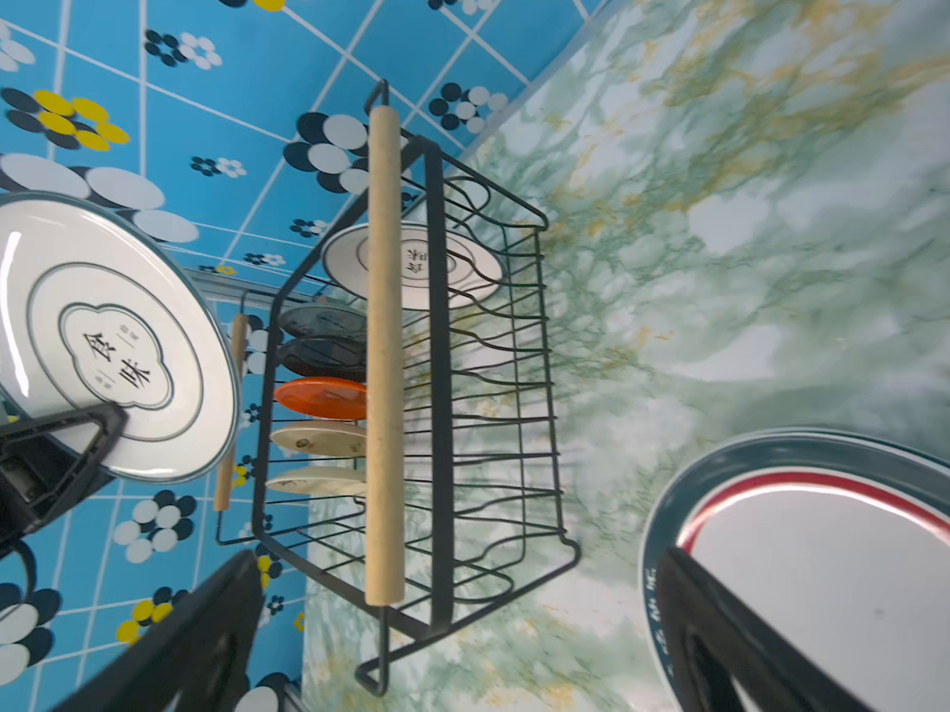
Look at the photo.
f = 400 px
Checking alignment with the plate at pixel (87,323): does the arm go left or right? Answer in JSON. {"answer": "left"}
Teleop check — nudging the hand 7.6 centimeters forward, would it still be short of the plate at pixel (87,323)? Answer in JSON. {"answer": true}
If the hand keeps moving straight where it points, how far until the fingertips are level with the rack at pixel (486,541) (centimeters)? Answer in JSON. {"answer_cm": 21.5}
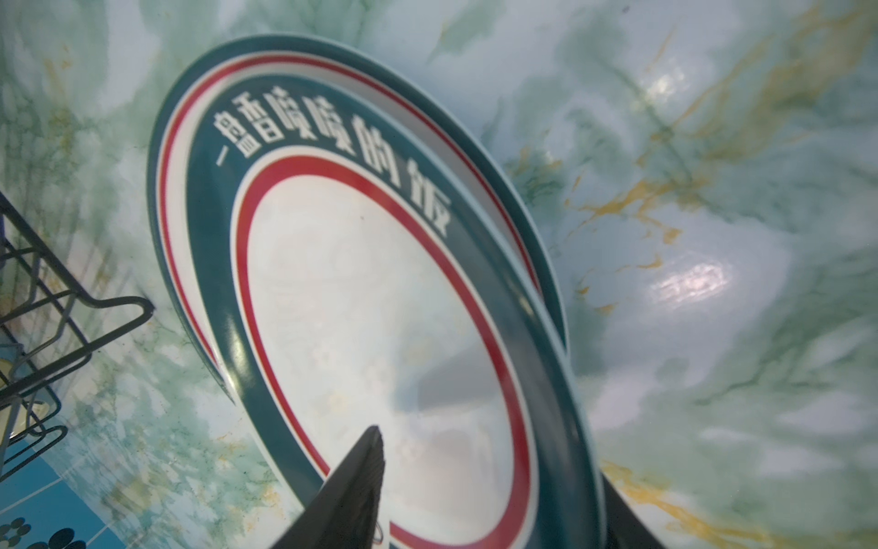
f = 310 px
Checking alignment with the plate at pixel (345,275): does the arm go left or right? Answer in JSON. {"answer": "left"}
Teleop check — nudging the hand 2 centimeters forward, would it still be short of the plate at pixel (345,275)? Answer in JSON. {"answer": true}
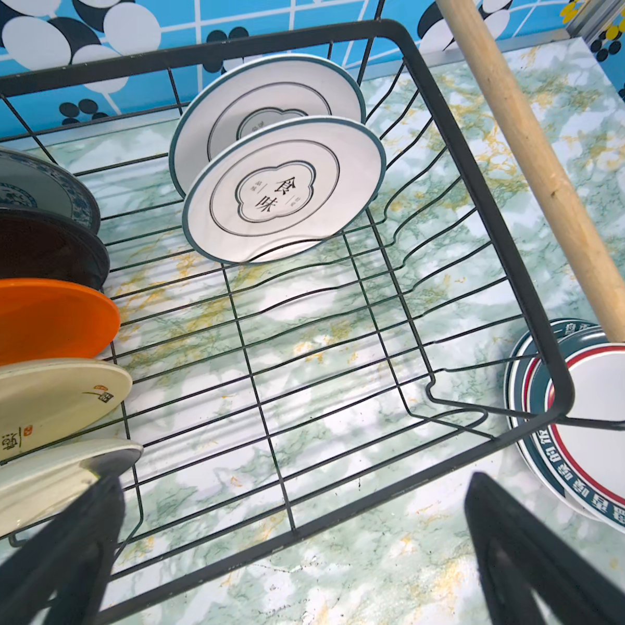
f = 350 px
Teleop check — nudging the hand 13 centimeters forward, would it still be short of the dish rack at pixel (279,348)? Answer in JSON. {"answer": true}
